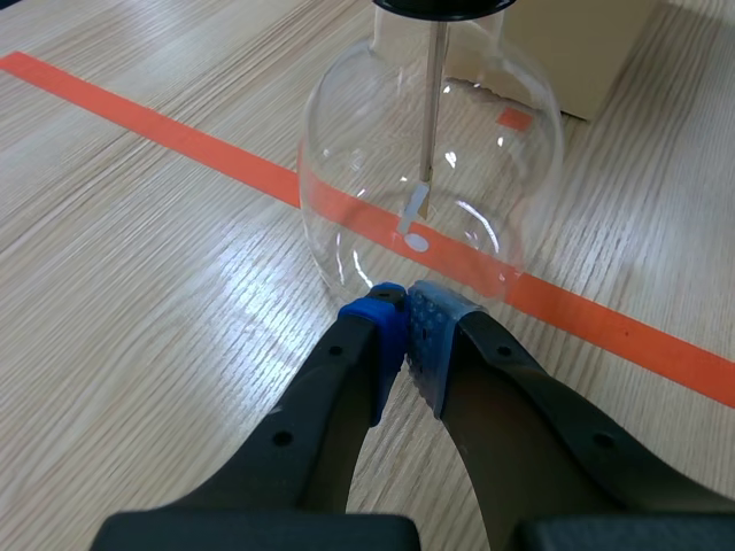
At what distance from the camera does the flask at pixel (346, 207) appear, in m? 0.217
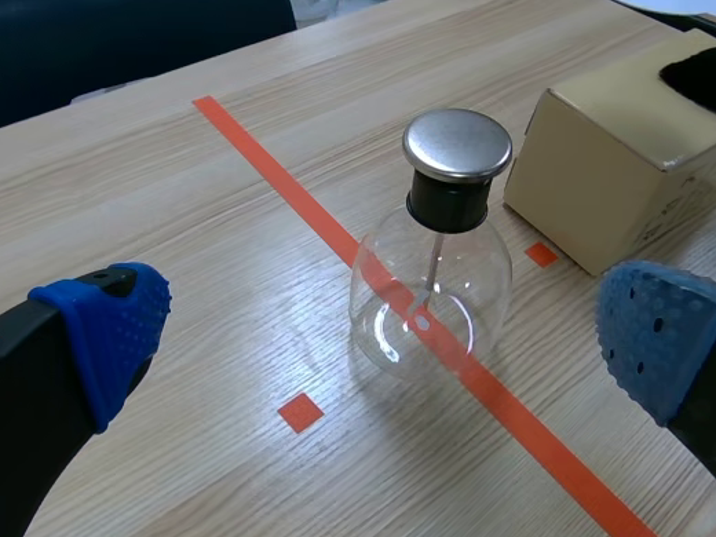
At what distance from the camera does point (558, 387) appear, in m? 0.338
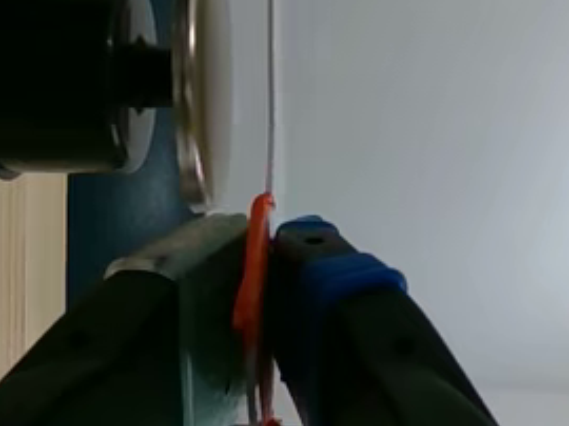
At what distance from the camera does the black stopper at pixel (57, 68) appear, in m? 0.132
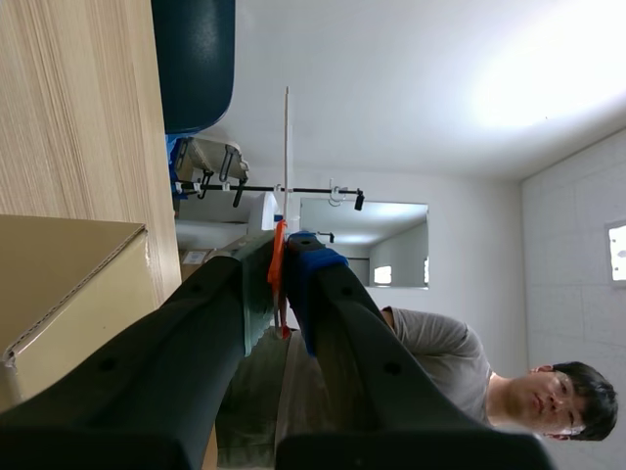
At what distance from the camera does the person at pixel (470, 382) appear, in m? 0.895
